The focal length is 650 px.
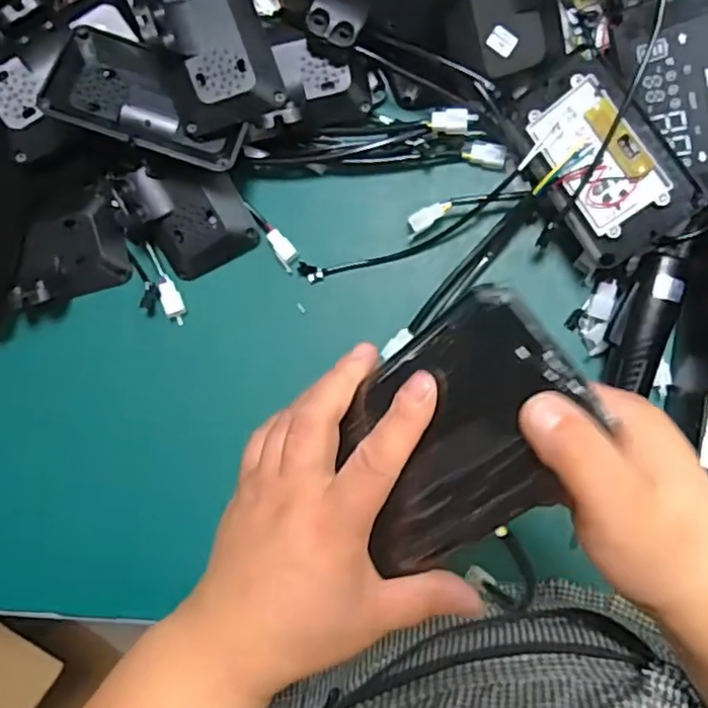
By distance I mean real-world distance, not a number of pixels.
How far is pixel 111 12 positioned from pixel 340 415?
43.3cm

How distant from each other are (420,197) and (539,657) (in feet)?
1.230

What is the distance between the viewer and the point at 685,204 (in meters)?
0.461

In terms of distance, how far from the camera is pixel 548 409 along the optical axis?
0.843 feet

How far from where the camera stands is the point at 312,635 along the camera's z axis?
0.296m

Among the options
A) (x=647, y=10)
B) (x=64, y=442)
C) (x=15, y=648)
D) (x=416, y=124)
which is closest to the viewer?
(x=647, y=10)

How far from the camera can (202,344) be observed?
1.915ft

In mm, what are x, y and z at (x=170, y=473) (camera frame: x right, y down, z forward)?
(-171, 111, 612)

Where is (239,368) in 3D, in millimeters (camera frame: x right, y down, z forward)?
(-102, 12, 581)

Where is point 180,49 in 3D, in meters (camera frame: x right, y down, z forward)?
(-0.136, -0.239, 0.501)

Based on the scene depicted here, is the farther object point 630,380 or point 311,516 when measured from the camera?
point 630,380

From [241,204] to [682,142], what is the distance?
0.350 meters

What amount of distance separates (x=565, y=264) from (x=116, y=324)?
401 mm

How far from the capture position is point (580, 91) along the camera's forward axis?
0.489 m

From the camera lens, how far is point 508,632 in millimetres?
371

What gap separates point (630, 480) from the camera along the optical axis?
0.243 m

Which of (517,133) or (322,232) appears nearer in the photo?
(517,133)

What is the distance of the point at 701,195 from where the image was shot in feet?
1.500

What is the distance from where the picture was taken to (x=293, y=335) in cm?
57.4

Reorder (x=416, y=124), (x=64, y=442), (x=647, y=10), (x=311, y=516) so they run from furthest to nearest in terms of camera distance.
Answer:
(x=64, y=442) → (x=416, y=124) → (x=647, y=10) → (x=311, y=516)

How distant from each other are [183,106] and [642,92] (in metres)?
0.352

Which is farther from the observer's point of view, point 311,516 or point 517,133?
point 517,133

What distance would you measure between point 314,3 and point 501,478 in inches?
16.26
